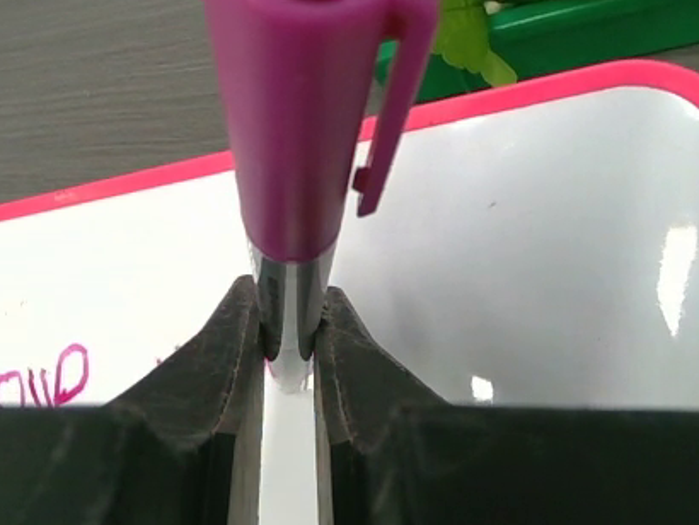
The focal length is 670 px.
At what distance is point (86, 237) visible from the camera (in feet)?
0.675

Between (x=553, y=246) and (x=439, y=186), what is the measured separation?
3.0cm

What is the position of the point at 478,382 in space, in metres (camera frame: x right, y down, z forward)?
(0.032, 0.030, 0.172)

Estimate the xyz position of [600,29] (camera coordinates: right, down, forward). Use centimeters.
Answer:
(11.7, -10.9, 31.2)

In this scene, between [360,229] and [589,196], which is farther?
[360,229]

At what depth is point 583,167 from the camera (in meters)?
0.150

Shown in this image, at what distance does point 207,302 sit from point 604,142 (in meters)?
0.116

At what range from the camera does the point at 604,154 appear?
0.485 ft

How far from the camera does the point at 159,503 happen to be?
48 millimetres

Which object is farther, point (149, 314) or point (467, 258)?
point (149, 314)

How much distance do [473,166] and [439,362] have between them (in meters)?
0.051

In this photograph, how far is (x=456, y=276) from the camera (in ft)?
0.550

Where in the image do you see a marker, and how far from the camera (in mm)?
(297, 101), 48 mm

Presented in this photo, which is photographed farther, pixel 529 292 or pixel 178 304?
pixel 178 304

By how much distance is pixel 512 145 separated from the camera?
15.4 cm

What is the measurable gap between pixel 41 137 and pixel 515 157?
0.492 metres

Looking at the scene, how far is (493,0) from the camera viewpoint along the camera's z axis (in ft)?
1.061

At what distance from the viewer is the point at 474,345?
0.170m
